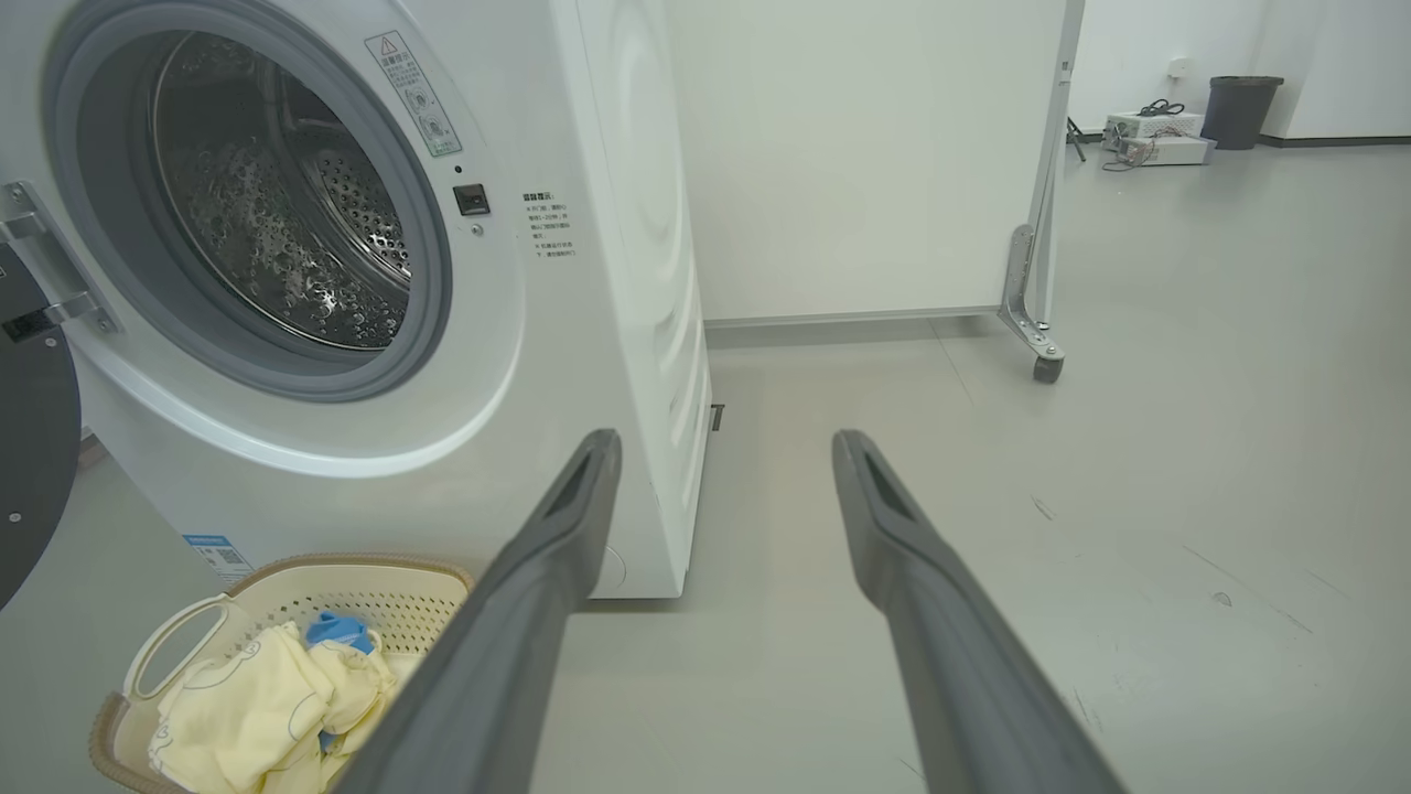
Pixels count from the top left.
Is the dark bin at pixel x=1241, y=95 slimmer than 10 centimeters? No
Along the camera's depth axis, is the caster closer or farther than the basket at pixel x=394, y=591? Farther
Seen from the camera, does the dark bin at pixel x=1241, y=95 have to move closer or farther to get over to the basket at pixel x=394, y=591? Closer
